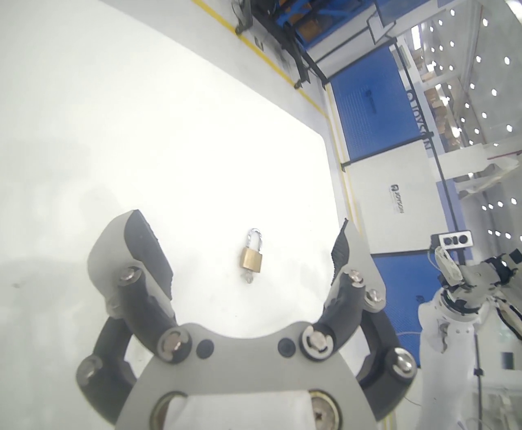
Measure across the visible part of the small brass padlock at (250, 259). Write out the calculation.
Real size ~ 9.8 cm
Edge pixels: (247, 282), (255, 228)
Size in pixels = sqrt((255 - 247)**2 + (282 - 228)**2) = 55 px
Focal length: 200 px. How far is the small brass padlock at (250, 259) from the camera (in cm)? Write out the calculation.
Distance = focal length * real size / size in pixels = 200 * 9.8 / 55 = 35.6 cm
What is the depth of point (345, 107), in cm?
291.2
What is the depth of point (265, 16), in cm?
173.1
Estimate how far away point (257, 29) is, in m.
1.959
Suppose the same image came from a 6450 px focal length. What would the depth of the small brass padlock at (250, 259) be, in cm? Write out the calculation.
Distance = focal length * real size / size in pixels = 6450 * 9.8 / 55 = 1149.3 cm
